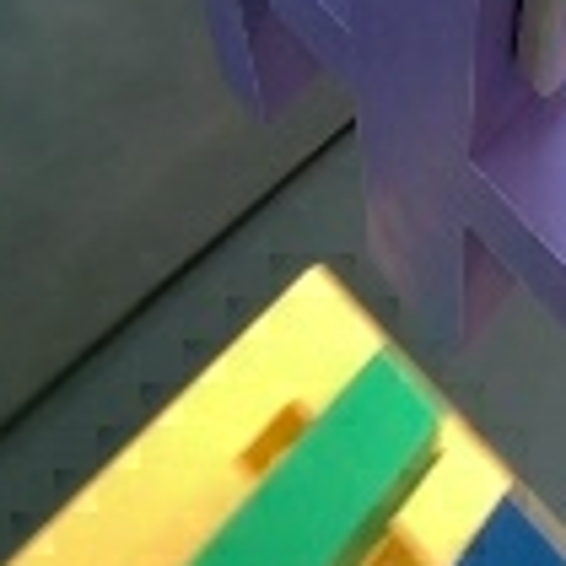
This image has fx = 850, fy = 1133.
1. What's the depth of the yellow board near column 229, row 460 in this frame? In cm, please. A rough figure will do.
Around 38 cm.
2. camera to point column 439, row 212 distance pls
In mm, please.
About 166 mm.
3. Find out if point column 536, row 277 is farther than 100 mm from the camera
Yes.
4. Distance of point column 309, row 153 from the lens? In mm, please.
Roughly 529 mm.
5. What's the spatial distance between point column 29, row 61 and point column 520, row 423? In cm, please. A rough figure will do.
roughly 29 cm
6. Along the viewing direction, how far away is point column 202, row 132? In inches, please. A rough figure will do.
About 19 in.
